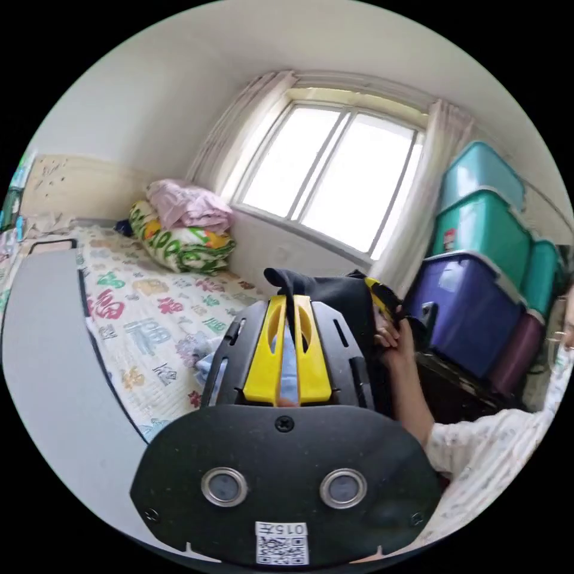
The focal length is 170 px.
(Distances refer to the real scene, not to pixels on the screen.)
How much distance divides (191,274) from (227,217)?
2.329 ft

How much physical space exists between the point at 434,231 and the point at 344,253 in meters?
0.789

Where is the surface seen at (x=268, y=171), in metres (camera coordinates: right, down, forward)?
(-0.287, -1.686, 1.977)

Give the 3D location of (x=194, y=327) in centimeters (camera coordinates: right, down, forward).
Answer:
(-51.0, 18.8, 81.8)

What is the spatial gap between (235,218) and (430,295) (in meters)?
1.920

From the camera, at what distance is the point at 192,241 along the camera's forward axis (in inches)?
51.60

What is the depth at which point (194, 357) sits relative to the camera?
0.638 metres

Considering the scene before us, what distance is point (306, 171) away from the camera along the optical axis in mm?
1772

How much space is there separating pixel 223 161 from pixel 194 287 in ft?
5.444

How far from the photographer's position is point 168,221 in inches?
46.55

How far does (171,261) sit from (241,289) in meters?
0.713

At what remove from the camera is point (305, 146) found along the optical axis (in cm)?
172.3

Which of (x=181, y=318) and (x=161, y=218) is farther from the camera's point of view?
(x=161, y=218)

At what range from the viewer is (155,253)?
118.1 cm

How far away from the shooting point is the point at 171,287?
103.8 centimetres

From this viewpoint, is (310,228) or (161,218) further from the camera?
(310,228)

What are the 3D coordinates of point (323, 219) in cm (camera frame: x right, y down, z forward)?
(38.8, -82.7, 177.3)

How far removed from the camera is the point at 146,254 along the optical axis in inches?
51.06

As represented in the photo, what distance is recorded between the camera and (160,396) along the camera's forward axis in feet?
1.300

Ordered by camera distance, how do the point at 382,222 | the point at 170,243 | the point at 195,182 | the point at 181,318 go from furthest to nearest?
1. the point at 195,182
2. the point at 382,222
3. the point at 170,243
4. the point at 181,318

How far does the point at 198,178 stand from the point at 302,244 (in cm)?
186.1

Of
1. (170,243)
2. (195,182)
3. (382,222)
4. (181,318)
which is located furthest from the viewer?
(195,182)

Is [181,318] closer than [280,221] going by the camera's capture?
Yes
